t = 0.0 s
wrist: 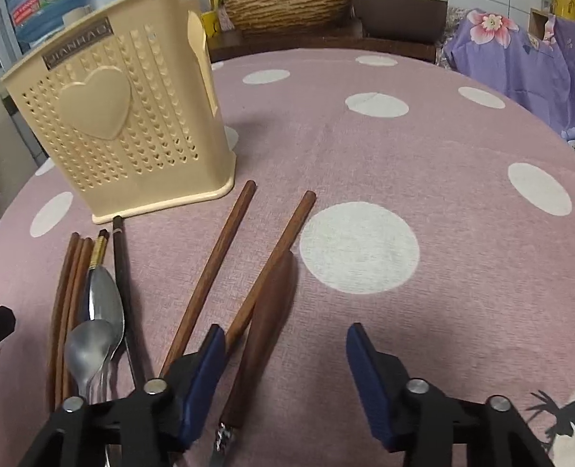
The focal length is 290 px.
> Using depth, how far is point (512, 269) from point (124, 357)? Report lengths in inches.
9.2
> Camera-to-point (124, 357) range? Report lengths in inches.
5.3
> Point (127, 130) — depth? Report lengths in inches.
6.4
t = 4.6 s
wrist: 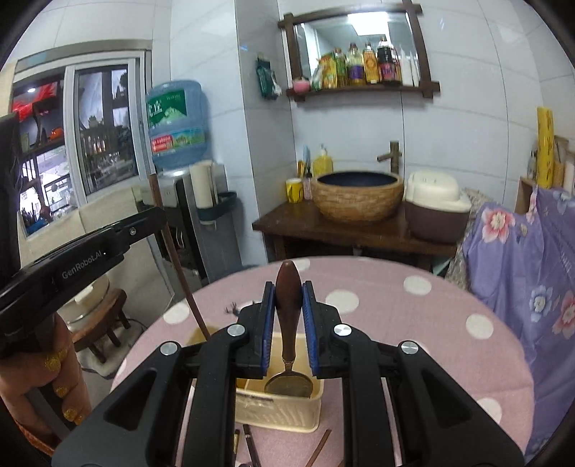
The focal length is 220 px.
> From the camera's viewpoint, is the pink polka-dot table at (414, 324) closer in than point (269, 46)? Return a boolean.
true
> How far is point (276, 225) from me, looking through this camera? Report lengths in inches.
34.3
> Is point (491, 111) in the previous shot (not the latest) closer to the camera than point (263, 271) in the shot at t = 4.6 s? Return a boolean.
true
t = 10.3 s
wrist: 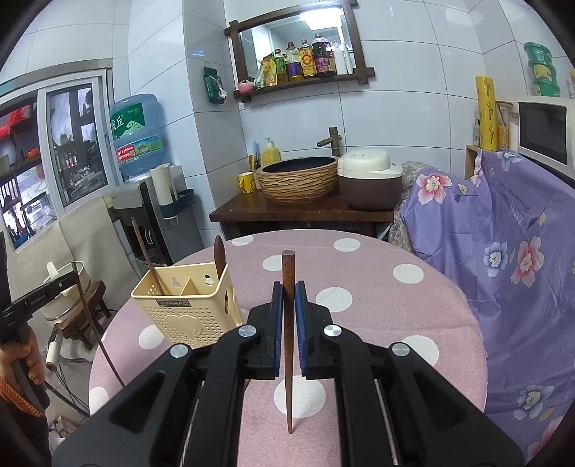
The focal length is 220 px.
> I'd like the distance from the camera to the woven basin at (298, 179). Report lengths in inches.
32.0
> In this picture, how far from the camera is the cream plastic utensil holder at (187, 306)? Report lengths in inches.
9.5
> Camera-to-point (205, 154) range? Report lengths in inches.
37.2
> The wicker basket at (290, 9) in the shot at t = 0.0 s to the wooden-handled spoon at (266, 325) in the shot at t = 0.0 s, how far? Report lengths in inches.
29.9
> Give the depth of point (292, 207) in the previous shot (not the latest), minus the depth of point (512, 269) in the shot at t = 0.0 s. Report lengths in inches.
35.7
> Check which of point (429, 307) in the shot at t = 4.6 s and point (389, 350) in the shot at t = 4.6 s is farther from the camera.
point (429, 307) in the shot at t = 4.6 s
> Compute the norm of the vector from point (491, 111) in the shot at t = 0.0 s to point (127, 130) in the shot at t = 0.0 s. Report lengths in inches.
15.1
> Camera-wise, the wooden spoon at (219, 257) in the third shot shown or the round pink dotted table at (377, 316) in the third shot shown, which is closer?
wooden spoon
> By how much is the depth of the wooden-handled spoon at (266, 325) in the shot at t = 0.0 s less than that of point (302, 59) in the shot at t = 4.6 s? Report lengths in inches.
31.3
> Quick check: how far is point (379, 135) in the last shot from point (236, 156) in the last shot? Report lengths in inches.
30.9
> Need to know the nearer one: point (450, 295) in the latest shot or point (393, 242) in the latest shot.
point (450, 295) in the latest shot
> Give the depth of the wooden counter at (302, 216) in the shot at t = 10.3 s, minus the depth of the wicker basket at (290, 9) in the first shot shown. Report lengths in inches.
9.5
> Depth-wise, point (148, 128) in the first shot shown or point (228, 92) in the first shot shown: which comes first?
point (148, 128) in the first shot shown
